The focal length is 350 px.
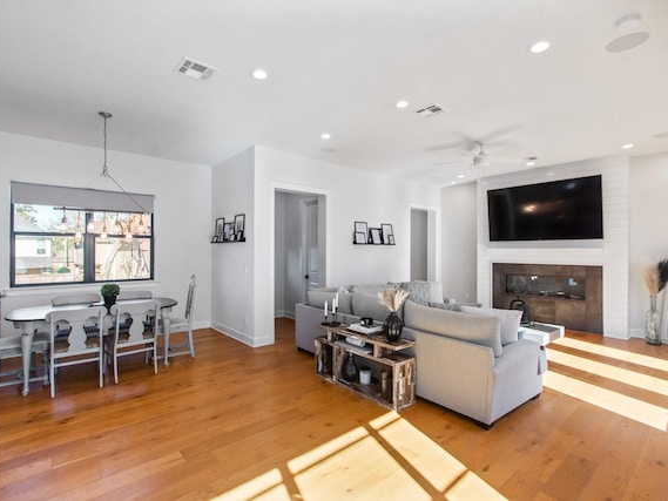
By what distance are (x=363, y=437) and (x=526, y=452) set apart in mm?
1150

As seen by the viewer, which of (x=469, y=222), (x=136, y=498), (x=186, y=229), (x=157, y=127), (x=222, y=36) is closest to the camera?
(x=136, y=498)

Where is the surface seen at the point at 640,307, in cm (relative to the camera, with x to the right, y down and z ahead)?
(490, 92, 570)

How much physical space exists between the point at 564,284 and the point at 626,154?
2.30 m

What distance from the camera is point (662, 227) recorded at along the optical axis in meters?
5.46

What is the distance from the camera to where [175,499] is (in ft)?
6.57

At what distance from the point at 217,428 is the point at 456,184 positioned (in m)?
6.99

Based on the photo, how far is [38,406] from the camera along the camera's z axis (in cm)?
313

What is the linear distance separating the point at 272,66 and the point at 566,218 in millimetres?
5622

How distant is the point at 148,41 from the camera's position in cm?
255

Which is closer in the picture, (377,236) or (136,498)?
(136,498)

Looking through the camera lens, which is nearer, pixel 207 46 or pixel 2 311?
pixel 207 46

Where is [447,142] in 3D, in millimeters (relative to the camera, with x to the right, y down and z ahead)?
(1584, -1505, 4929)

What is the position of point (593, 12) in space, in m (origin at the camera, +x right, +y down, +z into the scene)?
(1.64, -1.50, 2.24)

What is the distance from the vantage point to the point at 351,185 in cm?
637

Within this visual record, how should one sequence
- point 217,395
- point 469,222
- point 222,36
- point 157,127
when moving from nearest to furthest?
1. point 222,36
2. point 217,395
3. point 157,127
4. point 469,222

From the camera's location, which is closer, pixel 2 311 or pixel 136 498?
pixel 136 498

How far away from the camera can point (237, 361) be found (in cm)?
442

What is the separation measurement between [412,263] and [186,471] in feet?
23.6

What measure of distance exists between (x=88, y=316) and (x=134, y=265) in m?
2.32

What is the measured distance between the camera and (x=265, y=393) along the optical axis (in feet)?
11.4

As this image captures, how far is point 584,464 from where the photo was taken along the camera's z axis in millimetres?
2384

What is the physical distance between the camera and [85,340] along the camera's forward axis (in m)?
3.53
